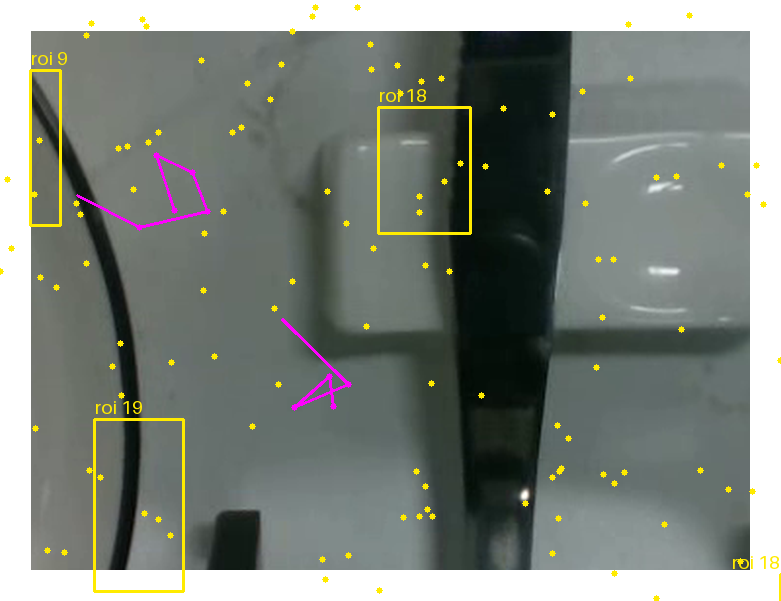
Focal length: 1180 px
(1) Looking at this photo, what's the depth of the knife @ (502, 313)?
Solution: The knife @ (502, 313) is at a depth of 17.9 cm.
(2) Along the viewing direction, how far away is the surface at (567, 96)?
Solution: The z-distance from the camera to the surface at (567, 96) is 17.3 cm.
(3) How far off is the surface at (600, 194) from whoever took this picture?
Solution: From the viewpoint of this photo, the surface at (600, 194) is 17.9 cm away.
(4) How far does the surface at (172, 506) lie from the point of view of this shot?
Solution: The camera sees the surface at (172, 506) at a depth of 19.7 cm.
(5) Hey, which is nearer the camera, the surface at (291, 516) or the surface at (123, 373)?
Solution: Of the surface at (291, 516) and the surface at (123, 373), the lower depth value goes to the surface at (123, 373).
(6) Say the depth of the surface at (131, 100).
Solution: In this image, the depth of the surface at (131, 100) is roughly 18.9 cm.
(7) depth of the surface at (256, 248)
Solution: In this image, the depth of the surface at (256, 248) is roughly 19.3 cm.
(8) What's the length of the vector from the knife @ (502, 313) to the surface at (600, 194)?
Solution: Measured in 3D, the distance from the knife @ (502, 313) to the surface at (600, 194) is 2.3 cm.
